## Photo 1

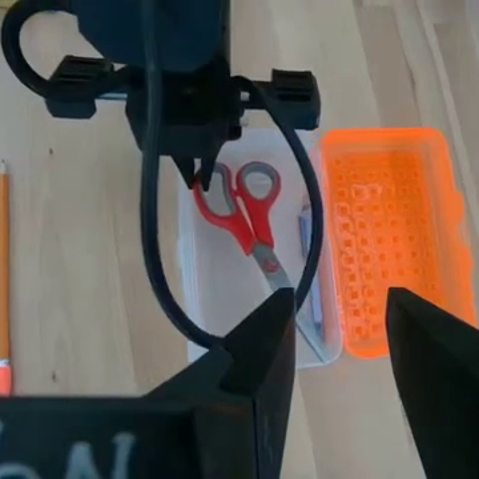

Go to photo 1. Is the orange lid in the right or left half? right
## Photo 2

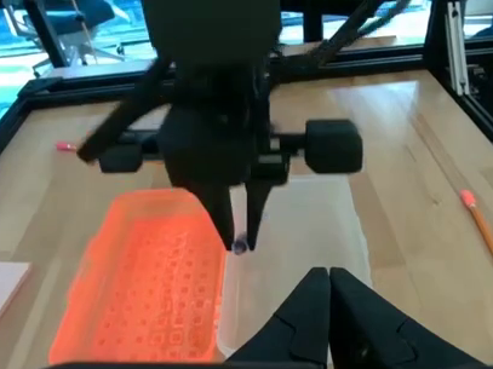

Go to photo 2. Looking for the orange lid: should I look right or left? left
